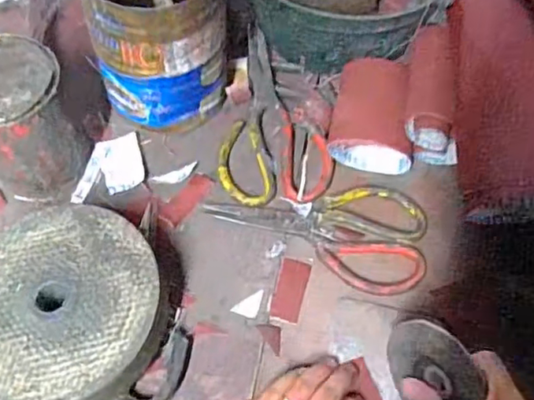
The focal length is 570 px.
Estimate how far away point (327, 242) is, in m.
0.537
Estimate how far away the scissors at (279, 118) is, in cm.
58.9
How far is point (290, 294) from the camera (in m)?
0.515
